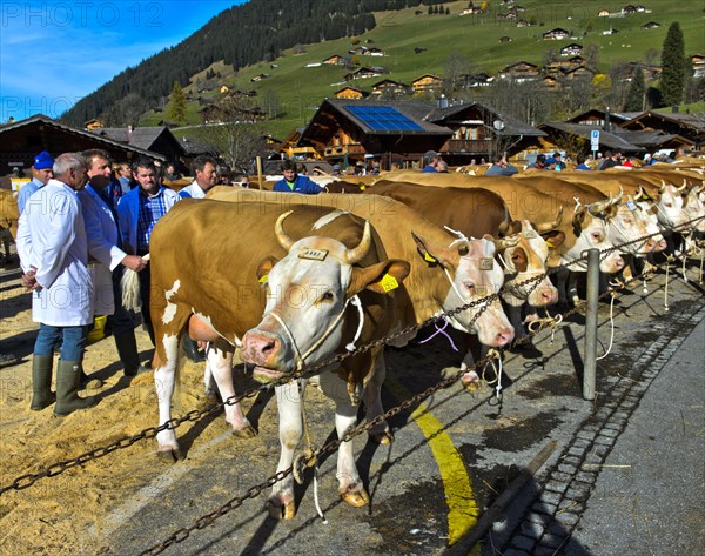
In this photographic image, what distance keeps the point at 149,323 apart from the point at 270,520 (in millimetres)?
3700

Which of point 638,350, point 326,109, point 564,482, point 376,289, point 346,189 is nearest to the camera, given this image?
point 376,289

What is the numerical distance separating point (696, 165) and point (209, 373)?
18.2m

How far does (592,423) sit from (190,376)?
13.5ft

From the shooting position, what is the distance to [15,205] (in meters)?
14.4

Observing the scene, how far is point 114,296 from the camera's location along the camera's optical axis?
20.7 ft

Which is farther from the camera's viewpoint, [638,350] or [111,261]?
[638,350]

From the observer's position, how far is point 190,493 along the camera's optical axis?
13.7 ft

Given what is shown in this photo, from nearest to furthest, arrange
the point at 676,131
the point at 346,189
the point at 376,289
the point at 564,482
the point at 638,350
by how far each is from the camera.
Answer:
1. the point at 376,289
2. the point at 564,482
3. the point at 638,350
4. the point at 346,189
5. the point at 676,131

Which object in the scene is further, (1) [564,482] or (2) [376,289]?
(1) [564,482]

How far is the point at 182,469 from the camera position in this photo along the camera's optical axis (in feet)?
14.8

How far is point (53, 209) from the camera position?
201 inches

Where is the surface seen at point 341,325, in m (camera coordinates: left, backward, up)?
(0.07, -3.46, -0.27)

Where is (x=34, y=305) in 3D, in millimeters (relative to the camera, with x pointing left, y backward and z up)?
(2948, -5484, -251)

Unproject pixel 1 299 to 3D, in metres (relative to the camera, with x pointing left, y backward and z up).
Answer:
(6.36, -10.72, -0.38)

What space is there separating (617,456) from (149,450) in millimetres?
3720

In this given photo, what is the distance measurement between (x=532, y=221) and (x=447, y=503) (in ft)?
16.5

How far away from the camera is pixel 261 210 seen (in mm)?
4691

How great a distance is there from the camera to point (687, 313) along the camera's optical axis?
8.99 metres

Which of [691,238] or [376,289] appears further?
[691,238]

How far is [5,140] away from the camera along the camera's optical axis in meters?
22.6

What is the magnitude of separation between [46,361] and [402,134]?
41.3 metres

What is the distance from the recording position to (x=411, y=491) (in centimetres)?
416
